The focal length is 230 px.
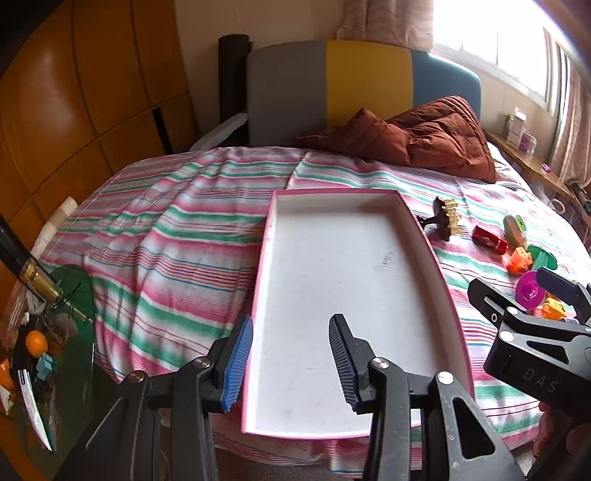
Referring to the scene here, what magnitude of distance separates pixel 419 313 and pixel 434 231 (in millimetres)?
151

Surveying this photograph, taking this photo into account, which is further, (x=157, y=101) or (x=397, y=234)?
(x=157, y=101)

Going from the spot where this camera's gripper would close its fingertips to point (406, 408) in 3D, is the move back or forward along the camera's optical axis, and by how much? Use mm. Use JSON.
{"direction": "back", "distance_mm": 79}

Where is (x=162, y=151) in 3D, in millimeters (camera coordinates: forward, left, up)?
(1001, 701, 585)

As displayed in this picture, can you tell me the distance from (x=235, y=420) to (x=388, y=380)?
0.516 feet

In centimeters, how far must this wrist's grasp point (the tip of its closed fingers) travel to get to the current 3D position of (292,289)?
10.8

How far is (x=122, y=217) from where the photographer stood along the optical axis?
15.27 inches

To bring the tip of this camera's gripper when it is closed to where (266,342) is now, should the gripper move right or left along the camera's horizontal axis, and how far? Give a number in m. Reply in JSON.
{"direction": "left", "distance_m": 0.022}

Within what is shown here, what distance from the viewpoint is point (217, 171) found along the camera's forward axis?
0.46 metres

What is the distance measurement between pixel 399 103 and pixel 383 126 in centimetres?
57.5

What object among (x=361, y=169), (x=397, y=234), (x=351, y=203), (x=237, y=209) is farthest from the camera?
(x=361, y=169)

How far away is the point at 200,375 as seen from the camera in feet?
0.23

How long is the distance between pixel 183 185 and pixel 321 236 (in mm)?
332

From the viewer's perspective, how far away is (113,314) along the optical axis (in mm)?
226

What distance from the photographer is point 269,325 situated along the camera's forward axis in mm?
213

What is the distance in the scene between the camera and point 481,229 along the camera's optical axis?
0.864ft

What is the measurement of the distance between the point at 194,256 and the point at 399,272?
26.4 cm

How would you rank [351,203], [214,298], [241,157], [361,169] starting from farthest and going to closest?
[241,157], [361,169], [351,203], [214,298]

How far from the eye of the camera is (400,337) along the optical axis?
0.622ft

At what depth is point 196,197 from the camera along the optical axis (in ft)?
1.30

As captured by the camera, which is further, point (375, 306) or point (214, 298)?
point (214, 298)

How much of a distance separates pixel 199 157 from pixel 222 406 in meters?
0.59

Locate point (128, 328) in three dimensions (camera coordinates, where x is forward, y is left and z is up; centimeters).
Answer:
(21.5, 19.6, -8.4)

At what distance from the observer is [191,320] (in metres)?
0.22

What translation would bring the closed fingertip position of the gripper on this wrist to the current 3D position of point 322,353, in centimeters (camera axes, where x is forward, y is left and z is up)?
(6.0, -2.9, -5.0)

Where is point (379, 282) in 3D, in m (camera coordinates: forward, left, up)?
(0.234, -0.097, -0.026)

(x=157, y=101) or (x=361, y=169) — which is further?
(x=157, y=101)
